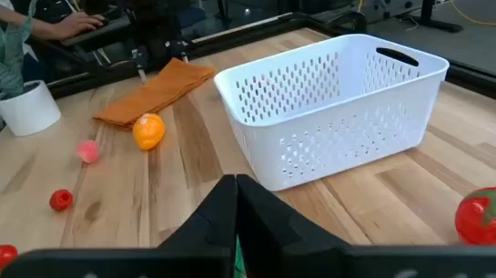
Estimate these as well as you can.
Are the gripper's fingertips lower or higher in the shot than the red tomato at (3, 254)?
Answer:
higher
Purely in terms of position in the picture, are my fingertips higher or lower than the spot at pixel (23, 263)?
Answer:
higher
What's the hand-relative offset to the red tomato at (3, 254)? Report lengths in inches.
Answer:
left by 8.2 inches, down by 5.8 inches, forward by 4.9 inches
